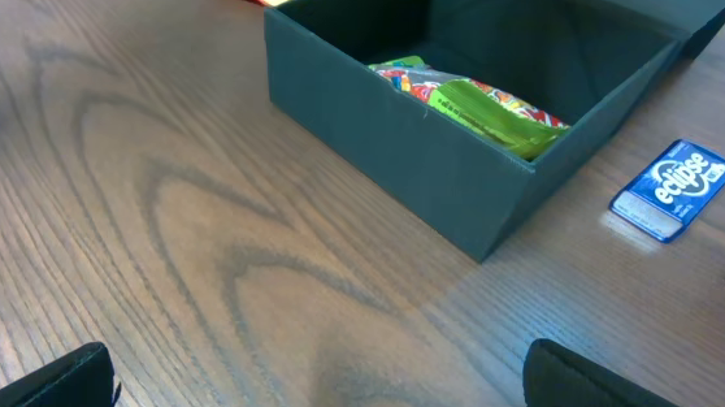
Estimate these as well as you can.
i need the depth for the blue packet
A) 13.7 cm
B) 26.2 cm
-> B
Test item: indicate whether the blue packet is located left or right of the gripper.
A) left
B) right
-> B
